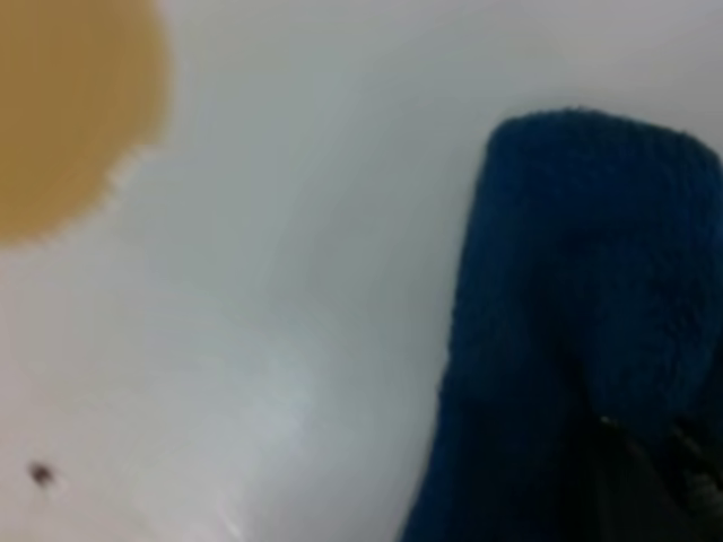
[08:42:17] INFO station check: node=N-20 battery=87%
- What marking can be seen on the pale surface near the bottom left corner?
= A small dark spot
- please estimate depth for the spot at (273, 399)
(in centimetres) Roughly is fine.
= 14
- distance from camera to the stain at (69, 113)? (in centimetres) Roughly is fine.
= 13
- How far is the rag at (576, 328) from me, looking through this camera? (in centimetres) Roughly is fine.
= 12
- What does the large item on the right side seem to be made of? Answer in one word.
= Fabric
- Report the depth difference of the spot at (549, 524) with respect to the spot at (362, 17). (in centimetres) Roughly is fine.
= -2
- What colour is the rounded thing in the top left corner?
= Yellowish tan
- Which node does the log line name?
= The log line names node N-20.
